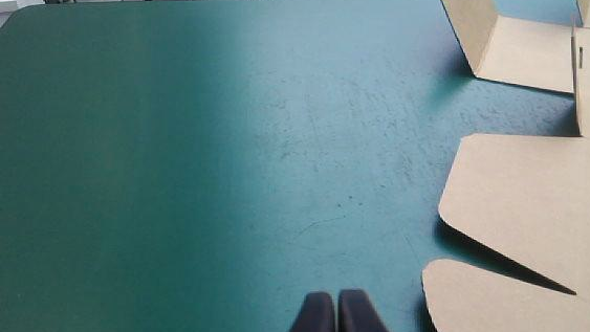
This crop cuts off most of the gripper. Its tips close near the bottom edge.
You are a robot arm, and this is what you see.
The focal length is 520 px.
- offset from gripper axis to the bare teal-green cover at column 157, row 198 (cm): 14 left; 8 down
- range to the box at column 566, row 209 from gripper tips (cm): 34
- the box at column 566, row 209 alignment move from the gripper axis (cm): 18 right; 8 down
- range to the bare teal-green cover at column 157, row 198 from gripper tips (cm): 32
